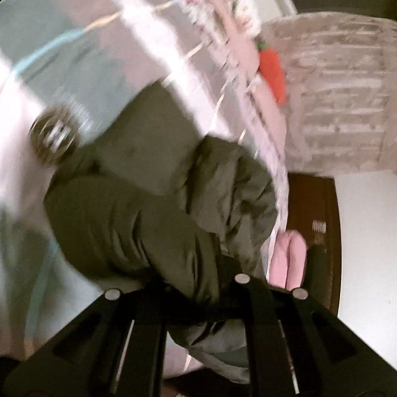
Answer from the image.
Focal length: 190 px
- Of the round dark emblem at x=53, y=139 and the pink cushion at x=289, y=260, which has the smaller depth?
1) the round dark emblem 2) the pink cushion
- 1
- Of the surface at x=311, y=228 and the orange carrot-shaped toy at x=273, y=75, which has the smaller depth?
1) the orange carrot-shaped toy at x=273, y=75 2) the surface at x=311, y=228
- 1
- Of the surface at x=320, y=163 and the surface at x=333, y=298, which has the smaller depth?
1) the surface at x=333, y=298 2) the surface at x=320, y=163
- 1
